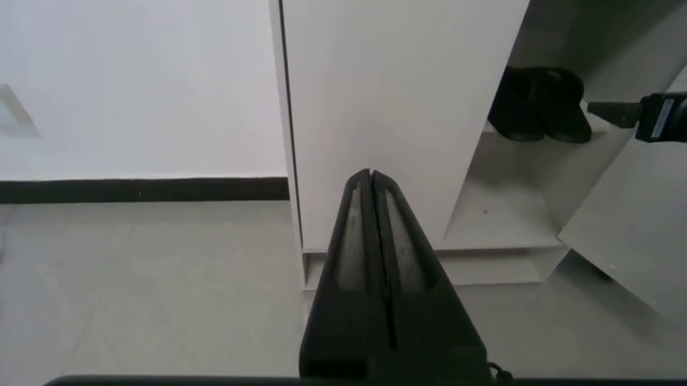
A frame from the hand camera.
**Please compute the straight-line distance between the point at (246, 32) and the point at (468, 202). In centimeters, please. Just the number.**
43.4

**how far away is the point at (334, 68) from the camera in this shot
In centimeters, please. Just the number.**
31.1

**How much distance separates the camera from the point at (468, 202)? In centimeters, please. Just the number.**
58.0

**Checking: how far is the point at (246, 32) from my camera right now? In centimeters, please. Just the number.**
49.8

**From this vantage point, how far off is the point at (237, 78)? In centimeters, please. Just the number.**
54.1

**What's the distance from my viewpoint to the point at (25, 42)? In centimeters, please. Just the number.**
49.3

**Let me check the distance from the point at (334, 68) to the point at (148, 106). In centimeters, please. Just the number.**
39.5

